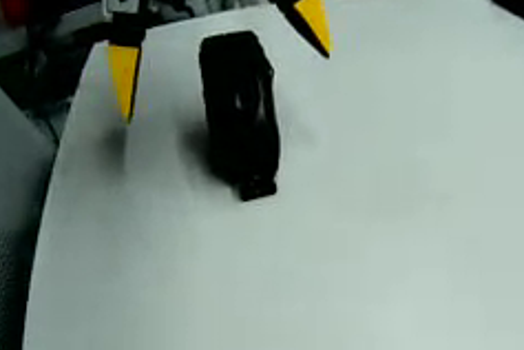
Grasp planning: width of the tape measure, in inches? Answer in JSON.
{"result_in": 1.8}
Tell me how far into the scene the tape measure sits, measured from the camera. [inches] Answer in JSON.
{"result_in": 11.4}
